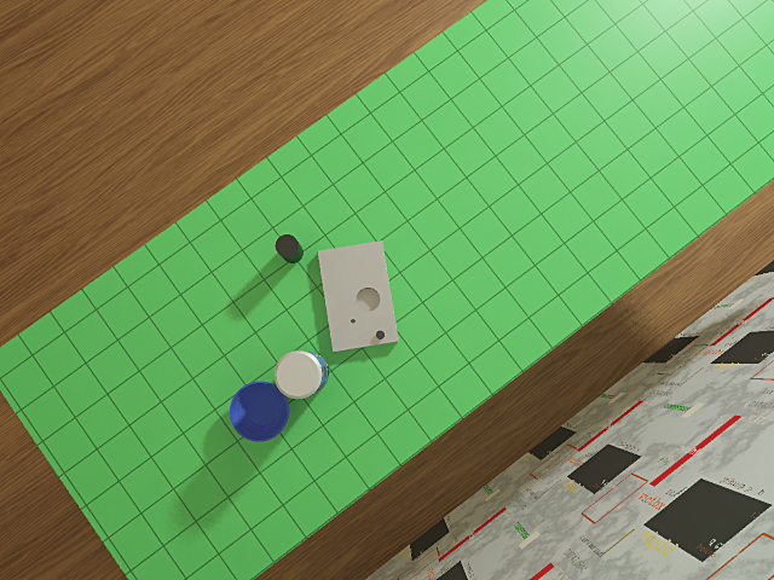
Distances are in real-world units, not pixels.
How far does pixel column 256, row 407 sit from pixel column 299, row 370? 15.4 centimetres.
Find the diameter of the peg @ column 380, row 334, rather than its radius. 1.4 centimetres.
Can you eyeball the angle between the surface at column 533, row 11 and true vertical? 90°.
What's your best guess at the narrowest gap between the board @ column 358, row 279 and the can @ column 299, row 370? 1.8 centimetres.
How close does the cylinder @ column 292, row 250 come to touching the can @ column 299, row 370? 14.2 centimetres.
